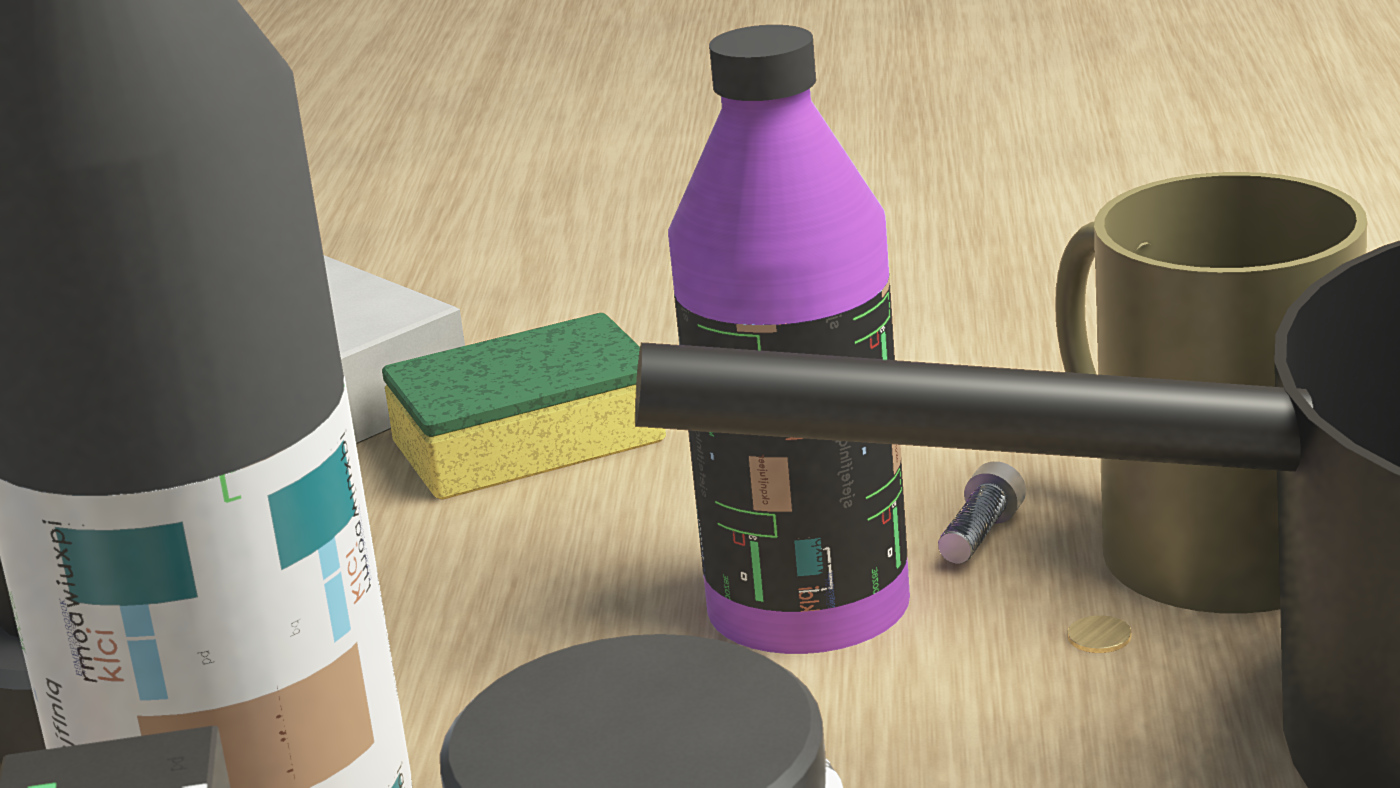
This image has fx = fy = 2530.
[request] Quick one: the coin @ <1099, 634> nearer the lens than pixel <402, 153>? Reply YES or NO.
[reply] YES.
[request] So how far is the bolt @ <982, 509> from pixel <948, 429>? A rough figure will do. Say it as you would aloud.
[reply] Nineteen centimetres.
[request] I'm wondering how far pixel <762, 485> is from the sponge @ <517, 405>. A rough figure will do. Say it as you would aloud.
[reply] Sixteen centimetres.
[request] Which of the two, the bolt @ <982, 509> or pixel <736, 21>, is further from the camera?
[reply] Pixel <736, 21>.
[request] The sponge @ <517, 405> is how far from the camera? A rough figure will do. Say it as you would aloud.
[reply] Eighty-nine centimetres.
